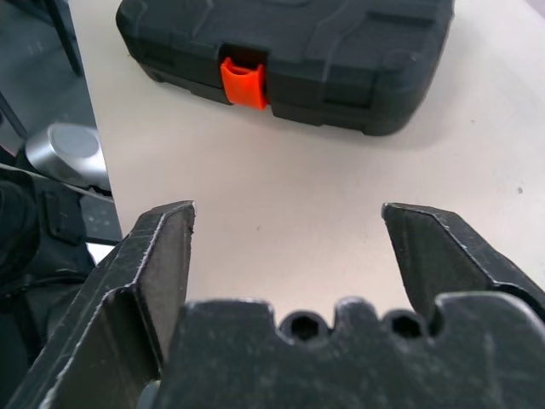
between the surface at (256, 67) and the surface at (190, 230) which is further from camera the surface at (256, 67)
between the surface at (17, 190) and the surface at (304, 227) which is further from camera the surface at (17, 190)
I want to know how far the surface at (402, 115) is from the surface at (190, 230). 7 in
What's the distance to the surface at (402, 115) from the camera position? 9 in
